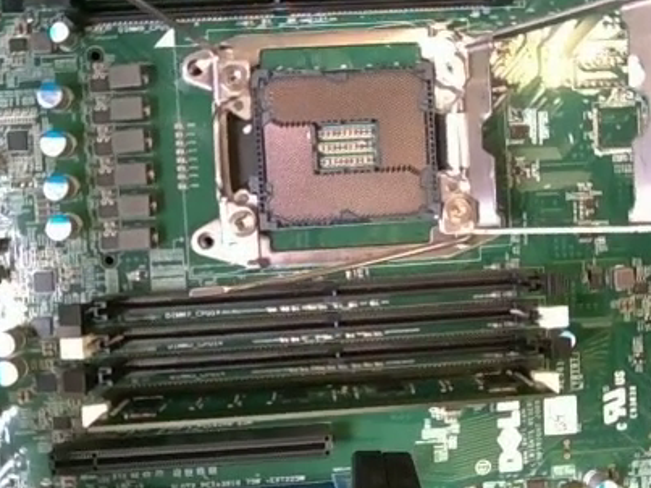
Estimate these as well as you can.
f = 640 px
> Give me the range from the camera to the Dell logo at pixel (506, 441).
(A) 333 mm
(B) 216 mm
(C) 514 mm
(B) 216 mm
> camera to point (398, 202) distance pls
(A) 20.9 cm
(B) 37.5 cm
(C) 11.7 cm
(A) 20.9 cm
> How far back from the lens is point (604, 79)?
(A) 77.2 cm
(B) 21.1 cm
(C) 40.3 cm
(B) 21.1 cm
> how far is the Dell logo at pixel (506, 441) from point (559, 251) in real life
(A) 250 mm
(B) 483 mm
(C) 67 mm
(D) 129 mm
(C) 67 mm
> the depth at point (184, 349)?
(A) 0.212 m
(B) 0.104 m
(A) 0.212 m
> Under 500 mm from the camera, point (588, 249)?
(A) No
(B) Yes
(B) Yes
